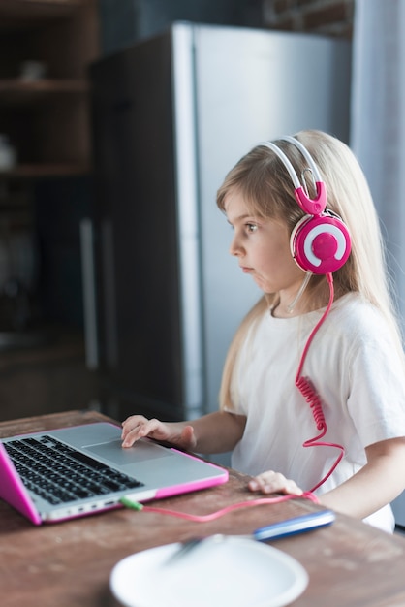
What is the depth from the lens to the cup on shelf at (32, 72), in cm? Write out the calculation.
Edges: (20, 71), (46, 71)
Real size across the view ≈ 7.3 cm
Apparent size = 46 - 20 = 26 px
Focal length ≈ 1360 px
Depth = focal length * real size / apparent size = 1360 * 7.3 / 26 = 381.8 cm
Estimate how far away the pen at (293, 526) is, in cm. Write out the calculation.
Edges: (252, 537), (335, 514)
Real size across the view ≈ 8.9 cm
Apparent size = sqrt((335 - 252)^2 + (537 - 514)^2) = 86 px
Depth = focal length * real size / apparent size = 1360 * 8.9 / 86 = 140.7 cm
